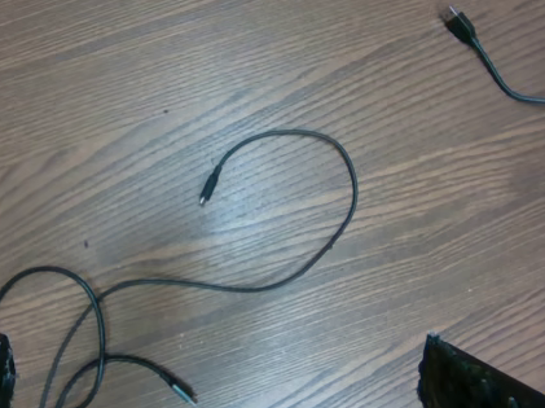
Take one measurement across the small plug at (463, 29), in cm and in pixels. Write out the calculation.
Actual span ~ 4.4 cm
Opposite edges: (445, 10), (475, 41)
Span in pixels = sqrt((475 - 445)**2 + (41 - 10)**2) = 43 px
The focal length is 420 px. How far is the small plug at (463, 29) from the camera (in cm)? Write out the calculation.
Depth = focal length * actual span / span in pixels = 420 * 4.4 / 43 = 43.0 cm
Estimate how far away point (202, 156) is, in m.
0.408
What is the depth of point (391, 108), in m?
0.421
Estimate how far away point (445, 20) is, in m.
0.430
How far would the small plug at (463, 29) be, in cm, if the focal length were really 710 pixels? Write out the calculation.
Depth = focal length * actual span / span in pixels = 710 * 4.4 / 43 = 72.7 cm
